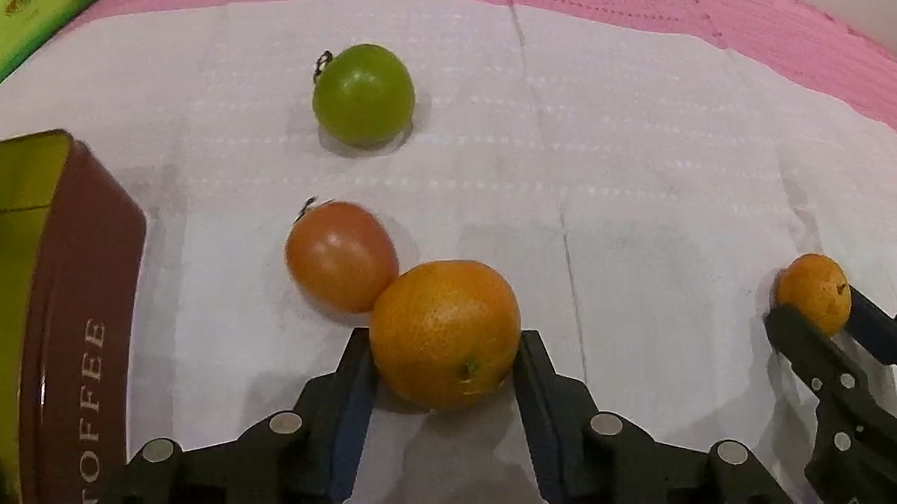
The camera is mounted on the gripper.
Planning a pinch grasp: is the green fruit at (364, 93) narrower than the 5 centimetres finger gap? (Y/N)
Y.

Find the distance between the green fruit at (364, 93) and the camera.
136 millimetres.

